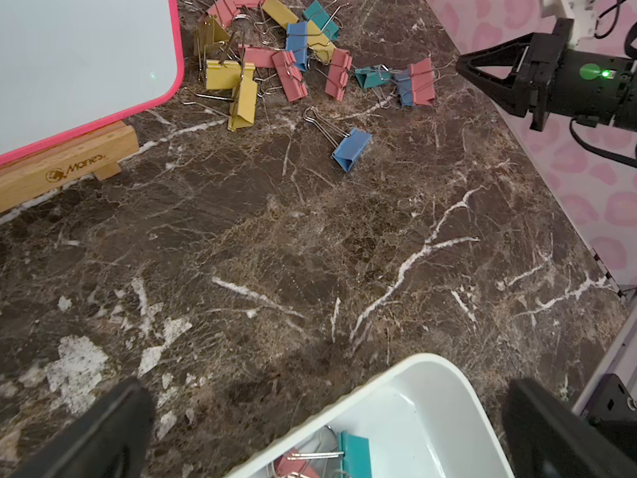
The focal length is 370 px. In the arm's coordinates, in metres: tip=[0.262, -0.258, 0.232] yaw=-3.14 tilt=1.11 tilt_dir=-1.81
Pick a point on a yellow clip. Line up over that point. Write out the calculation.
Yellow clip: at (275, 9)
Going straight down, the gripper lands at: (194, 428)
Error right in the picture: about 0.012 m
Error up in the picture: about 0.411 m
Picture right, in the arm's axes = (cos(yaw), sin(yaw)) = (cos(-3.14), sin(-3.14)) = (-1.000, -0.002)
Picture up, in the arm's axes = (-sin(yaw), cos(yaw)) = (0.002, -1.000)
Move = error right * picture right + error up * picture up = 0.012 * (-1.000, -0.002) + 0.411 * (0.002, -1.000) = (-0.011, -0.411) m
Target = tip + move = (0.262, -0.258) + (-0.011, -0.411) = (0.251, -0.669) m
Distance to move = sqrt((-0.011)^2 + (-0.411)^2) = 0.411 m
Lined up already (within 0.02 m)? 0.411 >= 0.02, so no
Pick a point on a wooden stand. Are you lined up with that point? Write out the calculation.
Wooden stand: at (112, 140)
Going straight down, the gripper lands at: (194, 428)
Error right in the picture: about -0.095 m
Error up in the picture: about 0.156 m
Picture right, in the arm's axes = (cos(yaw), sin(yaw)) = (cos(-3.14), sin(-3.14)) = (-1.000, -0.002)
Picture up, in the arm's axes = (-sin(yaw), cos(yaw)) = (0.002, -1.000)
Move = error right * picture right + error up * picture up = -0.095 * (-1.000, -0.002) + 0.156 * (0.002, -1.000) = (0.095, -0.156) m
Target = tip + move = (0.262, -0.258) + (0.095, -0.156) = (0.357, -0.414) m
Distance to move = sqrt(0.095^2 + (-0.156)^2) = 0.183 m
Lined up (within 0.02 m)? 0.183 >= 0.02, so no
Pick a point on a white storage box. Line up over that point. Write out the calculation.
White storage box: at (442, 472)
Going straight down, the gripper lands at: (194, 428)
Error right in the picture: about 0.209 m
Error up in the picture: about -0.026 m
Picture right, in the arm's axes = (cos(yaw), sin(yaw)) = (cos(-3.14), sin(-3.14)) = (-1.000, -0.002)
Picture up, in the arm's axes = (-sin(yaw), cos(yaw)) = (0.002, -1.000)
Move = error right * picture right + error up * picture up = 0.209 * (-1.000, -0.002) + (-0.026) * (0.002, -1.000) = (-0.209, 0.026) m
Target = tip + move = (0.262, -0.258) + (-0.209, 0.026) = (0.053, -0.232) m
Distance to move = sqrt((-0.209)^2 + 0.026^2) = 0.211 m
Lined up already (within 0.02 m)? 0.211 >= 0.02, so no
